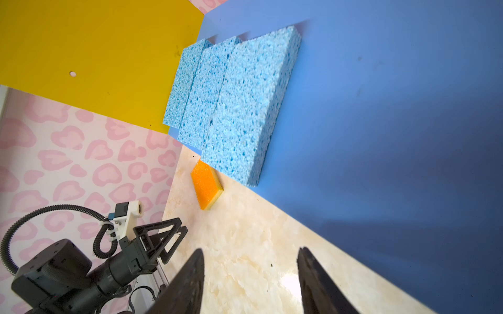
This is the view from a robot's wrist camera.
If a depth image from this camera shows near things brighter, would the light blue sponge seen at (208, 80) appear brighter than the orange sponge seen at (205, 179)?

Yes

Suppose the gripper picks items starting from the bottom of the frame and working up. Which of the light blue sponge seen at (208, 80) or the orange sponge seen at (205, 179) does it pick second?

The light blue sponge

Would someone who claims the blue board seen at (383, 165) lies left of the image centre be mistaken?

Yes

